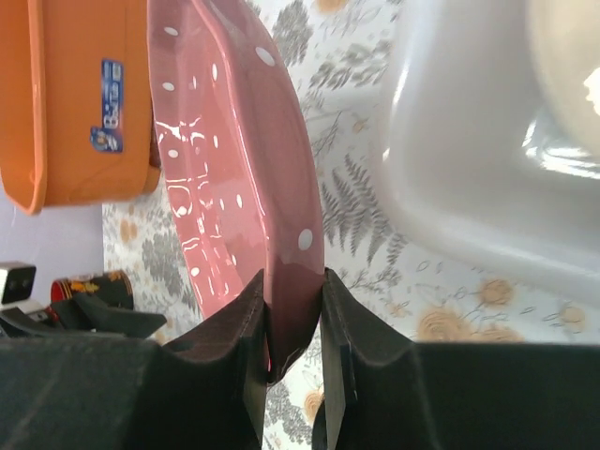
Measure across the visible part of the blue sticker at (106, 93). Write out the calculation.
Actual span ≈ 12.0 cm
Endpoints: (106, 152), (107, 59)
Span in pixels = √((107 - 106)² + (152 - 59)²) = 93 px
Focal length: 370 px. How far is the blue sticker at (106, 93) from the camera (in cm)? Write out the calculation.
Distance = focal length × actual span / span in pixels = 370 × 12.0 / 93 = 47.7 cm
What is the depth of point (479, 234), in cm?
14.4
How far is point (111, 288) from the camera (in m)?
0.673
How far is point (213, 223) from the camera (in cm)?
23.3
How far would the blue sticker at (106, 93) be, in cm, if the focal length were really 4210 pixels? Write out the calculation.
Distance = focal length × actual span / span in pixels = 4210 × 12.0 / 93 = 543.2 cm
